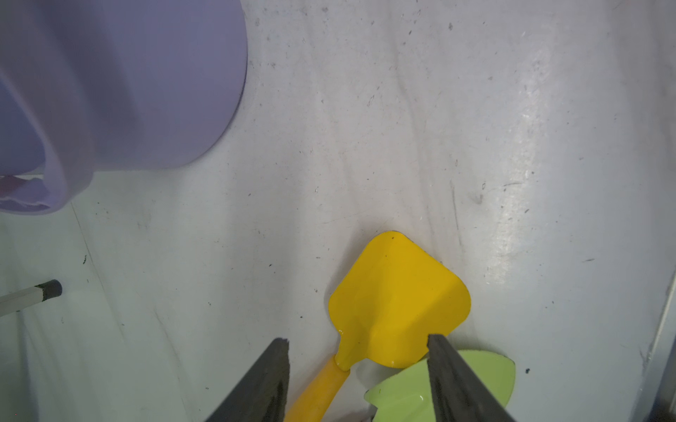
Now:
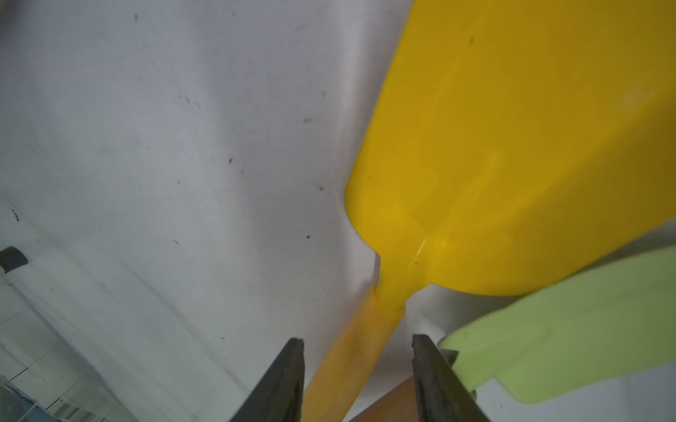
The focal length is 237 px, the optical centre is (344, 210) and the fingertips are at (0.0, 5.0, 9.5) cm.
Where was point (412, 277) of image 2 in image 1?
[356, 351]
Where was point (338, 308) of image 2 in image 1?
[308, 368]
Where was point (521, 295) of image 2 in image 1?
[406, 367]
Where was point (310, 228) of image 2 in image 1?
[304, 312]
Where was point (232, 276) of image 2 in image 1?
[239, 335]
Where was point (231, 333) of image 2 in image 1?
[215, 385]
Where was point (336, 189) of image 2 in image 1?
[324, 293]
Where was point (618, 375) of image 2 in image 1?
out of view
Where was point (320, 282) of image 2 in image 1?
[300, 349]
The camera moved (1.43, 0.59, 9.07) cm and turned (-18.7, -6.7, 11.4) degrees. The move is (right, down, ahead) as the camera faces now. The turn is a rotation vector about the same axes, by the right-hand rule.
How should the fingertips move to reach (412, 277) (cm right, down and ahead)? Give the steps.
Match in image 1: (356, 351)
Lens distortion: small, but non-square pixels can throw off triangulation
Depth ~ 8.4 cm
Right of the camera ~ 2.4 cm
Down from the camera ~ 2.2 cm
Offset = (right, down, depth) - fingertips = (2.4, 2.2, 8.4) - (0.0, 5.0, 9.5) = (2.4, -2.8, -1.1) cm
Between the fingers? no
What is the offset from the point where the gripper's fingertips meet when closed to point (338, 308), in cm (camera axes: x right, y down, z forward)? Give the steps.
Match in image 1: (308, 368)
Lens distortion: small, but non-square pixels can throw off triangulation
Depth ~ 11.8 cm
Right of the camera ~ -0.3 cm
Down from the camera ~ 4.6 cm
Offset = (right, down, depth) - fingertips = (-0.3, 4.6, 11.8) - (0.0, 5.0, 9.5) = (-0.3, -0.4, 2.3) cm
Between the fingers? no
